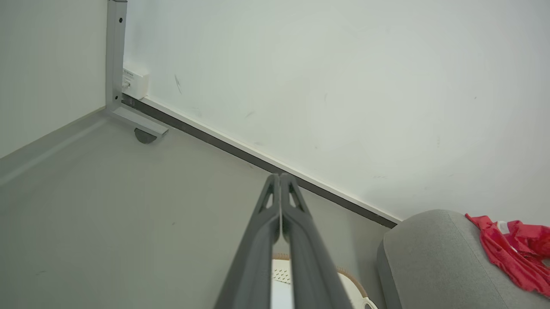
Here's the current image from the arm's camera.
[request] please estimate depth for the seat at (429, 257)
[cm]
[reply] Somewhere near 53.5 cm.
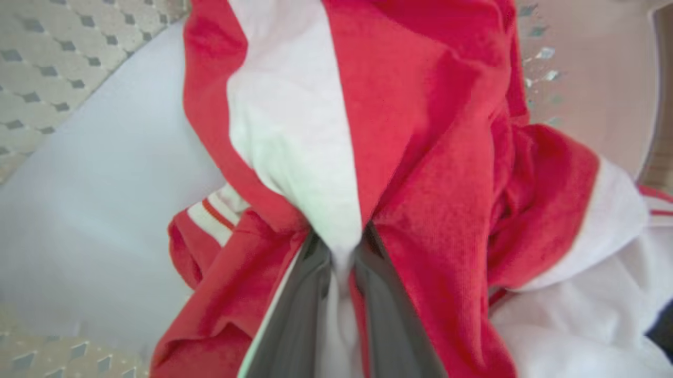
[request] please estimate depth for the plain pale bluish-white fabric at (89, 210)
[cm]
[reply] Somewhere near 12.3 cm.
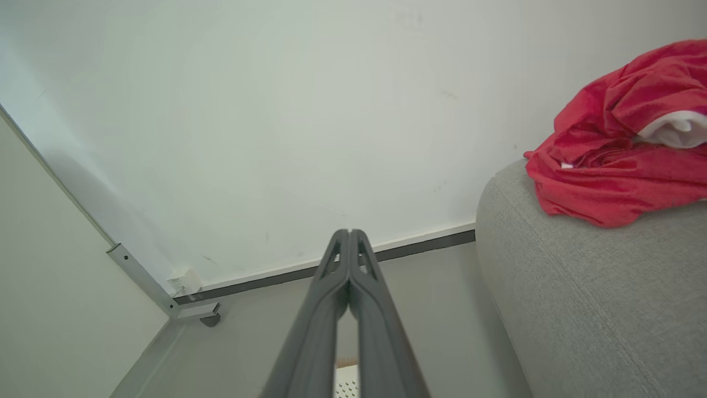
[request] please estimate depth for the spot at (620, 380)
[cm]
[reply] Somewhere near 18.7 cm.
